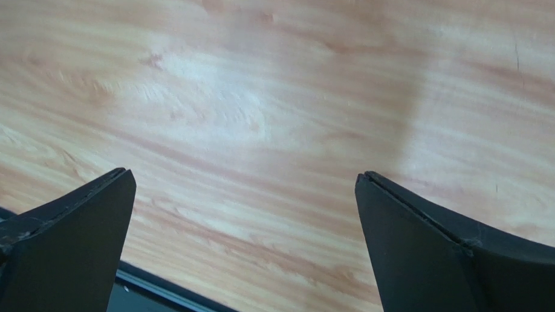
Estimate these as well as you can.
Question: Which is the more distant of the surface at (132, 167) and the surface at (360, 192)? Reply in plain English.
Answer: the surface at (132, 167)

Question: Which is the more distant of the surface at (147, 82) and the surface at (505, 287)? Reply in plain English.
Answer: The surface at (147, 82) is more distant.

Question: How far off is the surface at (140, 77) from whoever took this picture? Reply in plain English.
Answer: Maybe 34 cm.

